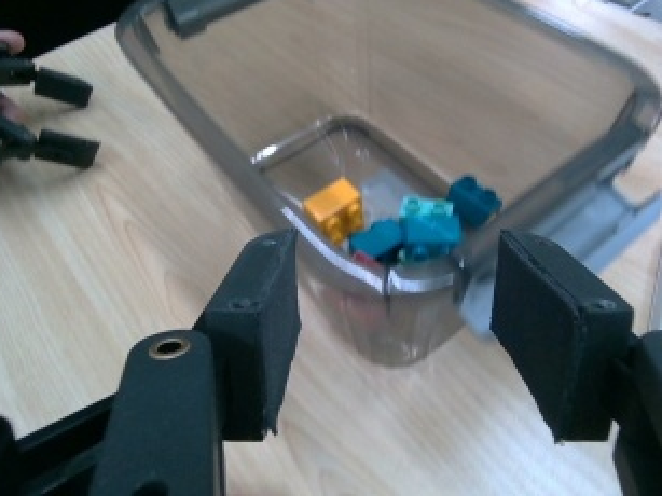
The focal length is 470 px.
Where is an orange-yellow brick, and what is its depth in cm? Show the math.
Location: (333, 208)
Edge pixels: (324, 191), (352, 232)
Span in pixels = sqrt((352 - 324)**2 + (232 - 191)**2) = 50 px
True span ~ 3.1 cm
Depth = focal length * true span / span in pixels = 470 * 3.1 / 50 = 29.1 cm
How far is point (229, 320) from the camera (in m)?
0.07
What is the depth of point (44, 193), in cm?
35.4
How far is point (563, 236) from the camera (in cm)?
18.1
